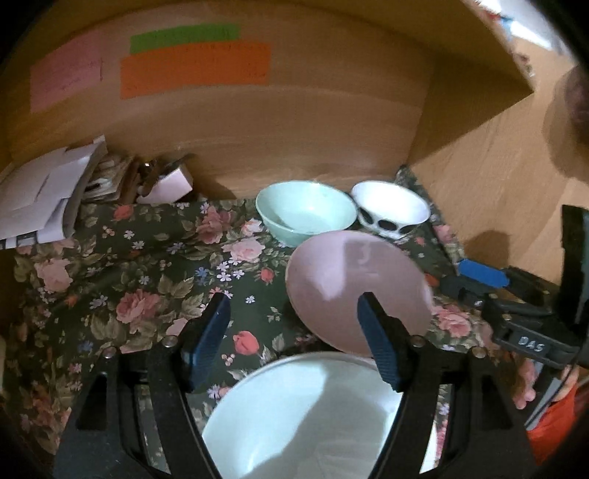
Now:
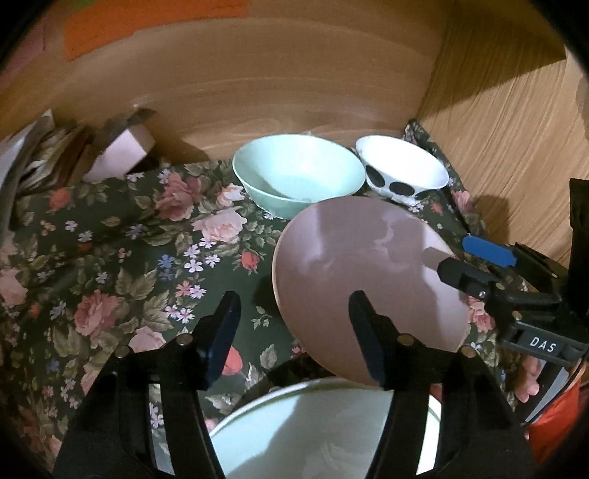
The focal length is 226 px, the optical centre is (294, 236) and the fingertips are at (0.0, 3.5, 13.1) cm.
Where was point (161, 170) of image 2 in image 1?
[202, 202]
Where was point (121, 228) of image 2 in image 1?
[165, 243]
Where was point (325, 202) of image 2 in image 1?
[324, 234]
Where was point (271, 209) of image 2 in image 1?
[284, 239]
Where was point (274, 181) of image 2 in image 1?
[286, 218]
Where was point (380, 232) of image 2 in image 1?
[364, 257]
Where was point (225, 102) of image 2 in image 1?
[250, 152]
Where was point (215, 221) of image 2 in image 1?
[241, 246]
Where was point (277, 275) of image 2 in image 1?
[289, 286]
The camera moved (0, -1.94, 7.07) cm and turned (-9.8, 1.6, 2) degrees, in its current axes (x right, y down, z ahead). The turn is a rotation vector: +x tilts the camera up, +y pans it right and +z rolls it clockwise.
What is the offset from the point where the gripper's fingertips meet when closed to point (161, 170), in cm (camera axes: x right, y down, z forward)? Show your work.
In image 1: (202, 202)
Lens distortion: too large to triangulate
Estimated depth ≈ 17.7 cm
Right of the camera ≈ -12.3 cm
Down from the camera ≈ -6.2 cm
Offset = (right, down, depth) − fingertips = (-12.3, -6.2, 17.7) − (0.0, 3.5, 13.1) = (-12.3, -9.7, 4.6) cm
Would closing now pinch that exact spot? no
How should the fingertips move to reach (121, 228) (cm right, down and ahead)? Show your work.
In image 1: (165, 243)
Lens distortion: too large to triangulate
Estimated depth ≈ 16.5 cm
Right of the camera ≈ -16.1 cm
Down from the camera ≈ -0.8 cm
Offset = (right, down, depth) − fingertips = (-16.1, -0.8, 16.5) − (0.0, 3.5, 13.1) = (-16.1, -4.3, 3.4) cm
Would closing now pinch that exact spot? no
